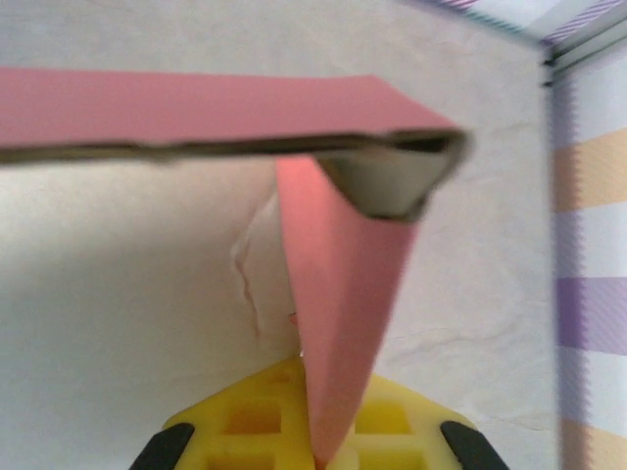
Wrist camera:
Q1. What is the distance between the camera and the surface at column 191, row 15?
A1. Approximately 0.323 m.

Q2. Relative to the camera, is the surface at column 173, row 47 nearer than the surface at column 449, row 419? Yes or no?
A2. No.

Q3. How far back from the lens is the surface at column 223, row 406?
A3. Approximately 0.070 m.

Q4. depth of the surface at column 411, row 325
A4. Approximately 0.366 m.

Q5. What's the length of the vector from the surface at column 173, row 47 to the surface at column 449, row 419?
A5. Approximately 0.341 m.

